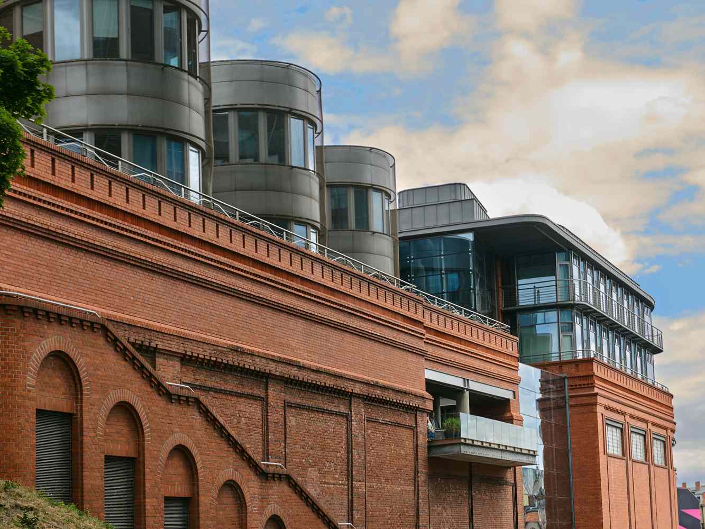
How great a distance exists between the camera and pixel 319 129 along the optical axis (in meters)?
43.2

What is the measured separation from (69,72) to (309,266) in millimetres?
8515

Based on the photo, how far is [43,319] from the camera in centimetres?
2060

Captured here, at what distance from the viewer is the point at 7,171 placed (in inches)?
714

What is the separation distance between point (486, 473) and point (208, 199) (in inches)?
698

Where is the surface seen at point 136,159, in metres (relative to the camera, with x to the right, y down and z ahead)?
(-5.92, -2.88, 31.03)

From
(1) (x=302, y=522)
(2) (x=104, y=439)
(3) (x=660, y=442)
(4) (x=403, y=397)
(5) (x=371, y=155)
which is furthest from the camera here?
(3) (x=660, y=442)

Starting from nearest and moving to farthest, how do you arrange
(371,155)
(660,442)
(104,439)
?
(104,439) → (371,155) → (660,442)

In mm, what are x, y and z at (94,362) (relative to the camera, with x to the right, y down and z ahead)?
(-4937, 1877, 21677)

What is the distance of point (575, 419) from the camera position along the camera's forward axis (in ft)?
180

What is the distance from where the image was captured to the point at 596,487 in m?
53.2

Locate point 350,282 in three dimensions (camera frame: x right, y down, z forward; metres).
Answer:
(-0.07, 0.56, 34.78)

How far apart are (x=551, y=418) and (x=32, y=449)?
1345 inches

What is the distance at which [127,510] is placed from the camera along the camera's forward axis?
22725 mm

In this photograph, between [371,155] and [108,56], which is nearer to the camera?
[108,56]

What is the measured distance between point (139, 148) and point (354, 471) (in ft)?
36.9

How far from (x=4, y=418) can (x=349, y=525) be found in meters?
15.2

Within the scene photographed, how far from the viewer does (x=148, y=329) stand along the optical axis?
2535 centimetres

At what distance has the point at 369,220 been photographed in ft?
174

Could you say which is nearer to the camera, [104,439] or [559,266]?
[104,439]

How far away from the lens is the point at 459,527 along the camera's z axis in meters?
39.8

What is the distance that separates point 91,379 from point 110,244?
4.16 metres

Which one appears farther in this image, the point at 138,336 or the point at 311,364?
the point at 311,364
